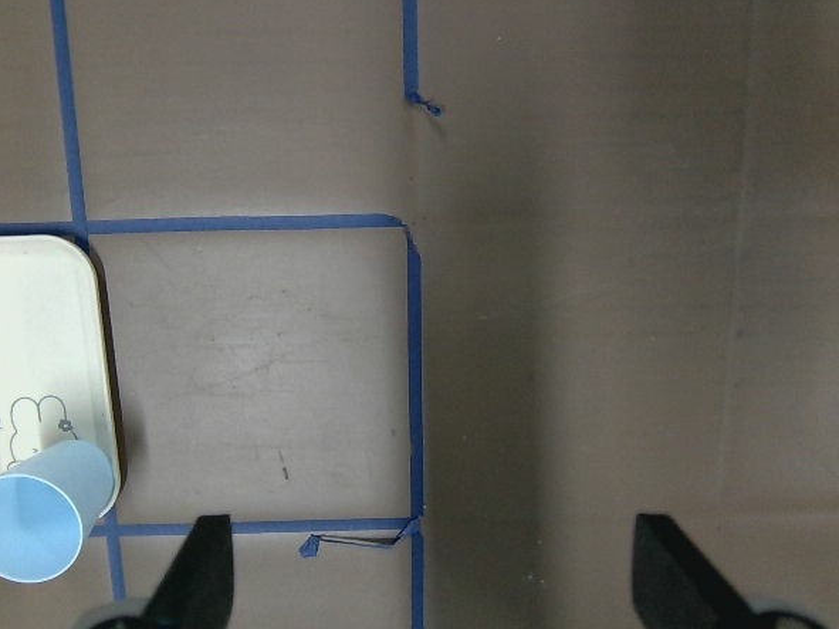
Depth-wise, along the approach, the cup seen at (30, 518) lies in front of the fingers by 29.9 centimeters.
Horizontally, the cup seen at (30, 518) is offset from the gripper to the left.
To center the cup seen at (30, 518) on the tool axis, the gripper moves 27.4 centimeters left and 14.3 centimeters down.
